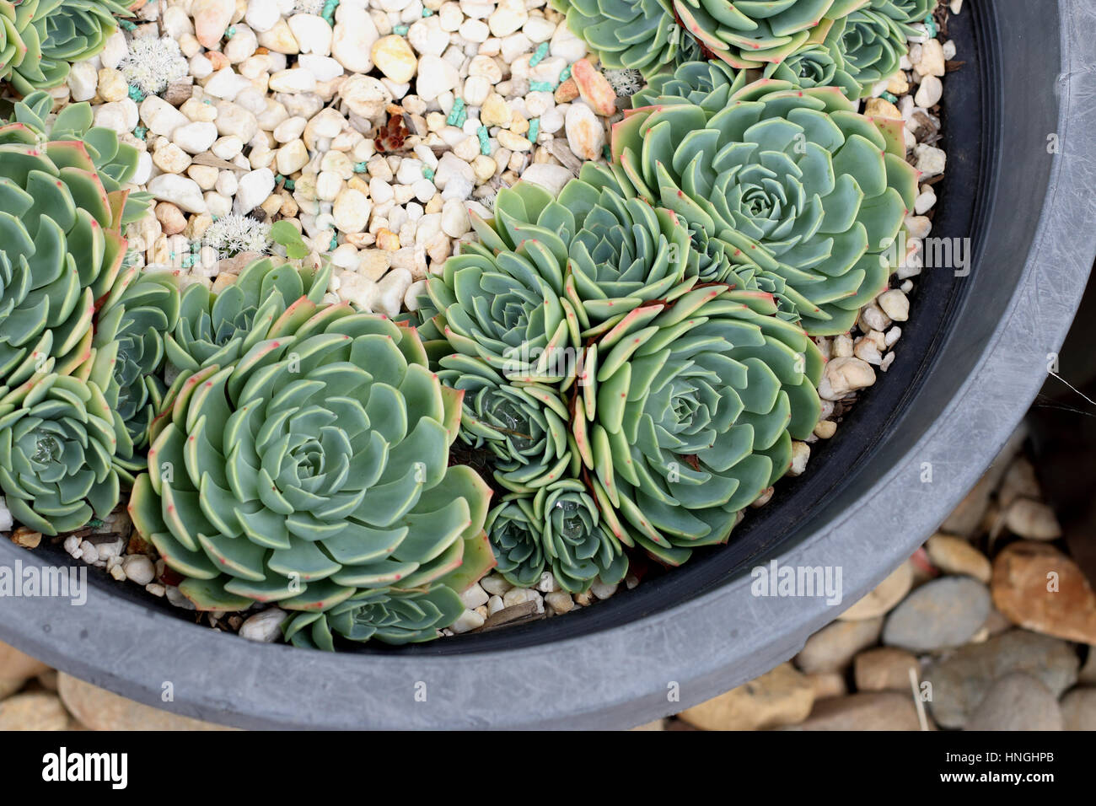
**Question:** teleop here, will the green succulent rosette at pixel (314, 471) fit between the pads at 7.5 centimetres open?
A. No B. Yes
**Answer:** A.

